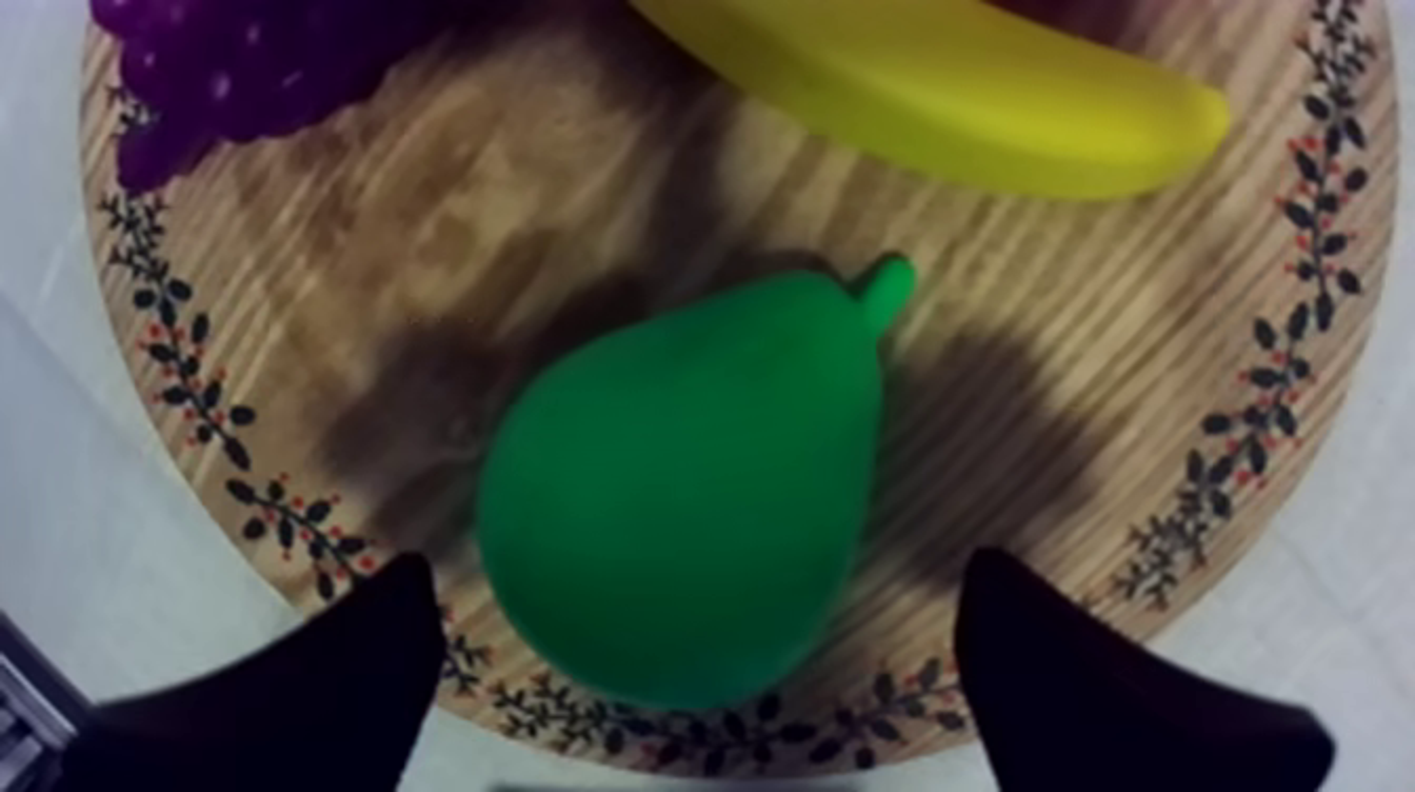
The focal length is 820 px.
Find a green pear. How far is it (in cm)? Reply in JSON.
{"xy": [685, 517], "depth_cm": 11.7}
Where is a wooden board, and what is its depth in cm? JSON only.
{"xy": [422, 230], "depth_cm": 15.5}
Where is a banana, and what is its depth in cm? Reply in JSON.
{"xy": [948, 97], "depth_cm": 11.3}
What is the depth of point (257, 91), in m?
0.118
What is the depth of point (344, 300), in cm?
15.8
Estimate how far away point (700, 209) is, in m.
0.154
